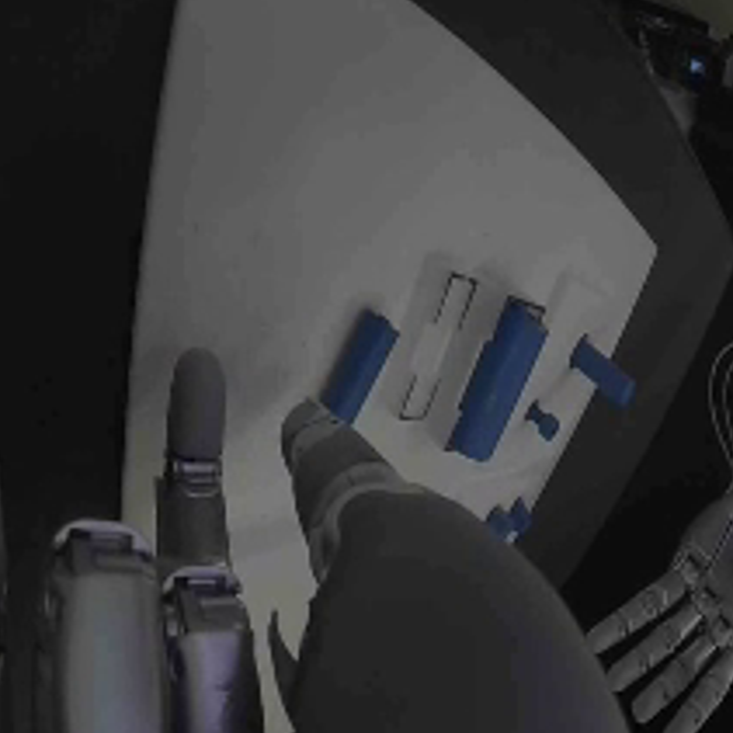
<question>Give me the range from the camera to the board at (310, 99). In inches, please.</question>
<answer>5.5in</answer>
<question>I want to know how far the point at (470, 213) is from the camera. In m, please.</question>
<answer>0.210m</answer>
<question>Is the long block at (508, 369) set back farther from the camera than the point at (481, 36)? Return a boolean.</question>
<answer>true</answer>
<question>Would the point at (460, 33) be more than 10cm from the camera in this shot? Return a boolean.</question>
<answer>true</answer>
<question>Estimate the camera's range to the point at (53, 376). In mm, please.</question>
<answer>116mm</answer>
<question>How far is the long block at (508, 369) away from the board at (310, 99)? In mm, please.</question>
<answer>133mm</answer>
